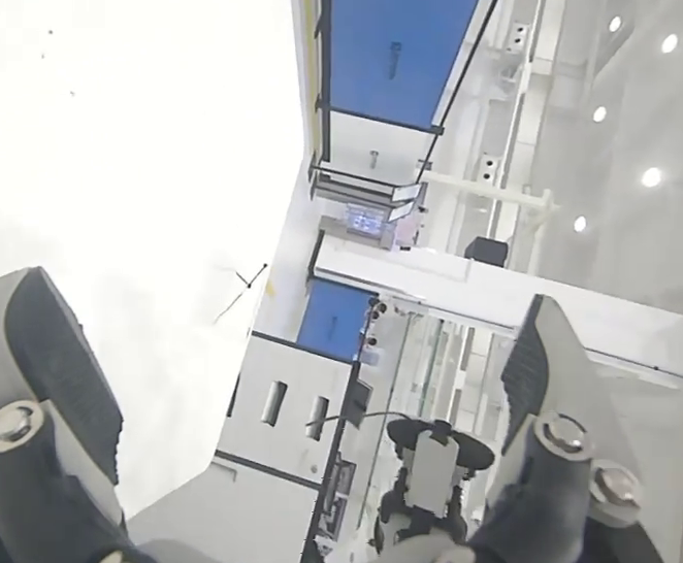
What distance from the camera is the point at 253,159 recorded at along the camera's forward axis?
54.5cm

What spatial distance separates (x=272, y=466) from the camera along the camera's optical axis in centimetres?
127.8

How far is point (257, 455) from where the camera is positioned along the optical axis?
1286 mm

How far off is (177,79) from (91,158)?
0.11 meters

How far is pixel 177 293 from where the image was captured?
426mm

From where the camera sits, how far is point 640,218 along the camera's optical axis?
5.01 m

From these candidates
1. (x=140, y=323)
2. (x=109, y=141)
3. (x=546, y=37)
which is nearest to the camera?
(x=109, y=141)

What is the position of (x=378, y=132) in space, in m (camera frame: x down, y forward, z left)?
(-1.140, 3.547, -0.270)

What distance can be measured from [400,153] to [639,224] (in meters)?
2.86

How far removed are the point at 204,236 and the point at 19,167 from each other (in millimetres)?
264

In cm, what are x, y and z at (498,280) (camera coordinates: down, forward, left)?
(-1.1, 483.0, -156.1)

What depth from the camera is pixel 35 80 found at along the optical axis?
18.8cm

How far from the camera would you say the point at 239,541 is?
48.99 inches

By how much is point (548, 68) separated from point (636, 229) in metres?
2.41

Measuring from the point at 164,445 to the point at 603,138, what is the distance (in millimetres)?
6432

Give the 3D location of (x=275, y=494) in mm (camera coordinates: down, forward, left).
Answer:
(582, 1265, 184)

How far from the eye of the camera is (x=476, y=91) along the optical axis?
6008 mm

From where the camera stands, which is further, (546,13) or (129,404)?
(546,13)

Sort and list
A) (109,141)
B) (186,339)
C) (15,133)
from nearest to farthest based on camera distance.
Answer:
(15,133)
(109,141)
(186,339)

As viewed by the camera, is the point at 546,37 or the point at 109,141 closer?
the point at 109,141

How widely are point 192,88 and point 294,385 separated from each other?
43.05 inches

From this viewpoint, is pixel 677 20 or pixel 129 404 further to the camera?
pixel 677 20

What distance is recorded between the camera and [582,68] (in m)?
6.06
